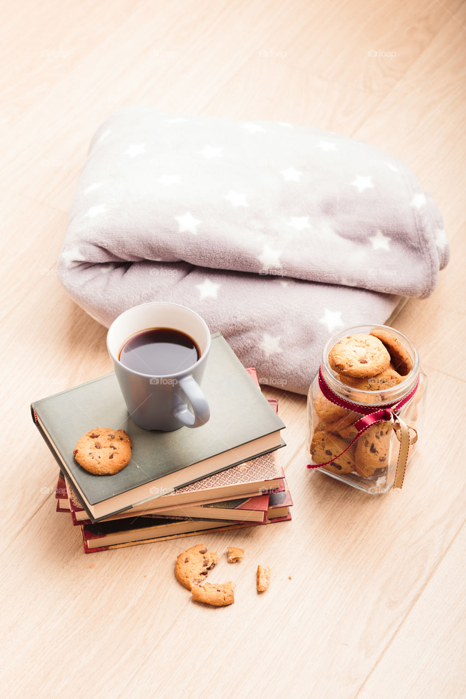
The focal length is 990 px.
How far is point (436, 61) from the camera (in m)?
1.284
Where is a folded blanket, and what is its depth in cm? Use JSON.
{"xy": [251, 232], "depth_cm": 96.4}
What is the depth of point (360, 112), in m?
1.221
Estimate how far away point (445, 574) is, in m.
0.836
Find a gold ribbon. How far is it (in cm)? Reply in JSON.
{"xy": [403, 446], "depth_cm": 82.0}
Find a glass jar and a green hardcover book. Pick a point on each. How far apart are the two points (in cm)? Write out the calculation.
Glass jar: pixel (357, 404), depth ~ 81.0 cm
Green hardcover book: pixel (154, 448), depth ~ 81.1 cm
Gap in the image plane ~ 16.9 cm
Depth gap = 81.1 - 81.0 = 0.1 cm
Distance = sqrt(gap in the image plane**2 + depth gap**2) = sqrt(16.9**2 + 0.1**2) = 16.9 cm
